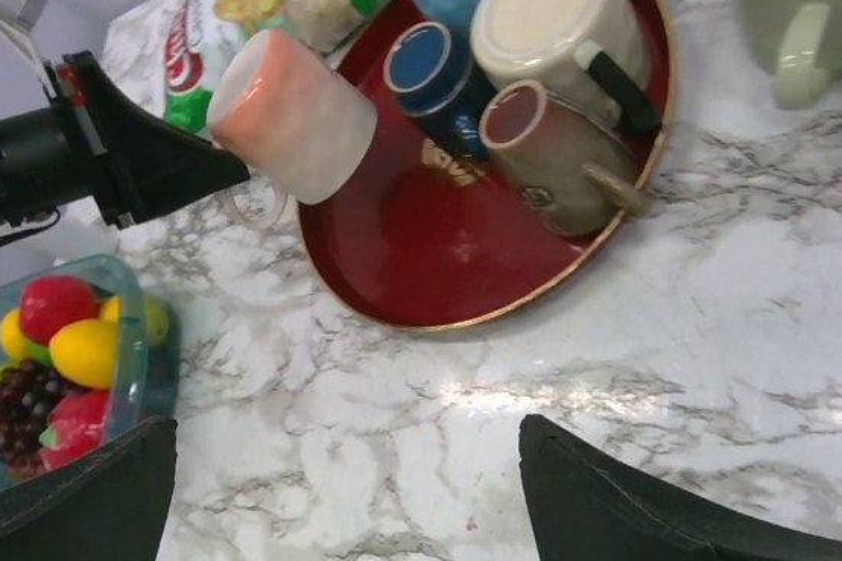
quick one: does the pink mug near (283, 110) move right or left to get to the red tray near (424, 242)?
Right.
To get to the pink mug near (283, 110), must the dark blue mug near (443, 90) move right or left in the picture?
Left.
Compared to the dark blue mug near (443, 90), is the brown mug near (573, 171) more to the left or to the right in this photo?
Right.
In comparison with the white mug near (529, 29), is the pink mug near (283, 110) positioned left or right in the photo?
Left.
